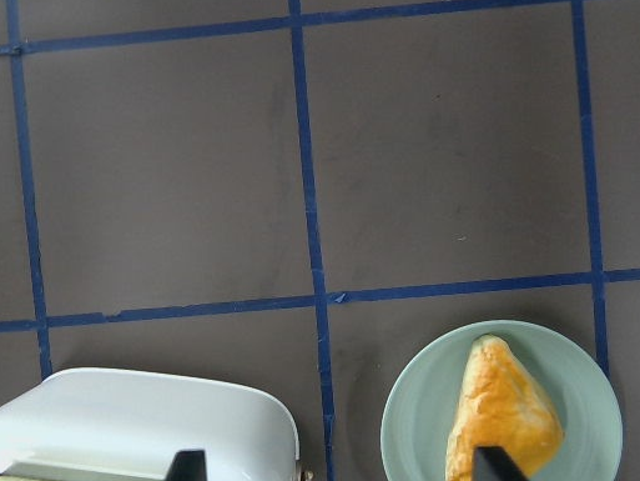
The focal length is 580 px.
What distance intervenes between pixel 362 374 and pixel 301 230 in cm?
13.7

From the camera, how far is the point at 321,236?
500 millimetres

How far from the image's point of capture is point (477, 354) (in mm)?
491

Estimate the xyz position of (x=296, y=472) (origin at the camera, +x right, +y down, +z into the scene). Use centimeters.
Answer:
(-1.9, 18.3, 44.9)

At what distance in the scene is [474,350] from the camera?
49.3 cm

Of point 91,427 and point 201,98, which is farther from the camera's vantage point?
point 201,98

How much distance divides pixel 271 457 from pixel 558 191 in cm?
32.5

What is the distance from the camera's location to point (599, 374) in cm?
49.1

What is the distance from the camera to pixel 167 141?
496 millimetres

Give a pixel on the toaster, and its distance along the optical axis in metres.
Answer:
(130, 425), 0.362 metres

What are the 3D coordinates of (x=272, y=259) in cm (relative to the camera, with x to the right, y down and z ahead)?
(-4.1, 1.6, 50.0)

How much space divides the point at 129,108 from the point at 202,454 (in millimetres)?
414

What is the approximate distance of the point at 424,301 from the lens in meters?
0.503

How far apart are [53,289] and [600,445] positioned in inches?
19.50

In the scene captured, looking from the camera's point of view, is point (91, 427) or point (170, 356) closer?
point (91, 427)

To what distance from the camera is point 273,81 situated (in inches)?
19.54

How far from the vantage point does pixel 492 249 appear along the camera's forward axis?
50.3 cm
